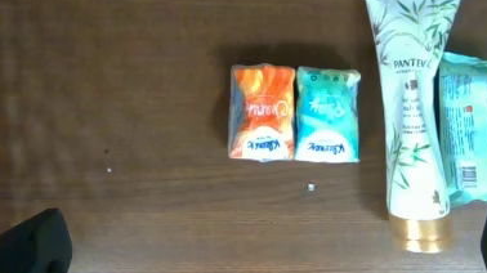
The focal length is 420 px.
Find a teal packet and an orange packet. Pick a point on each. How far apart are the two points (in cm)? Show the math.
Teal packet: at (327, 86), depth ≈ 32.5 cm
Orange packet: at (262, 106), depth ≈ 32.7 cm
Offset in the image plane ≈ 5.3 cm
Depth offset = 32.7 - 32.5 = 0.2 cm
Distance = sqrt(offset in the image plane^2 + depth offset^2) = sqrt(5.3^2 + 0.2^2) = 5.3 cm
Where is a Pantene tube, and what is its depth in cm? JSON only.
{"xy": [411, 8], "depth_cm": 32.2}
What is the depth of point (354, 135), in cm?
32.9
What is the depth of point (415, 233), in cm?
31.9
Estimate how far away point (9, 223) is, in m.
0.354
